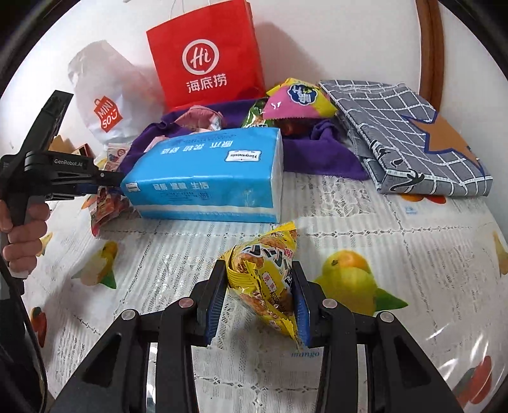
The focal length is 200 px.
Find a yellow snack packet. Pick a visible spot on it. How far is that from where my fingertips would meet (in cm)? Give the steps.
Where the fingertips would meet: pixel (259, 270), depth ≈ 12.9 cm
Yellow snack packet: pixel (258, 266), depth ≈ 9.2 cm
Forward = object depth − fingertip depth = 9.2 − 12.9 = -3.7 cm
Right of the fingertips ≈ -0.1 cm
Down from the fingertips ≈ -1.3 cm
Distance = √(forward² + right² + down²) = √((-3.7)² + (-0.1)² + (-1.3)²) = 3.9 cm
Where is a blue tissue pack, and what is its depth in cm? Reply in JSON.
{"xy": [221, 175], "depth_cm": 13.9}
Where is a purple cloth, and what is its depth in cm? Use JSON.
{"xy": [318, 154], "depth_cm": 20.0}
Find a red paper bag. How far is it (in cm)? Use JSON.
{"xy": [205, 53], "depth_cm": 28.3}
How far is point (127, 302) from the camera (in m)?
0.13
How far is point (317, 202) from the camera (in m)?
0.18
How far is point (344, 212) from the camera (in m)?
0.17
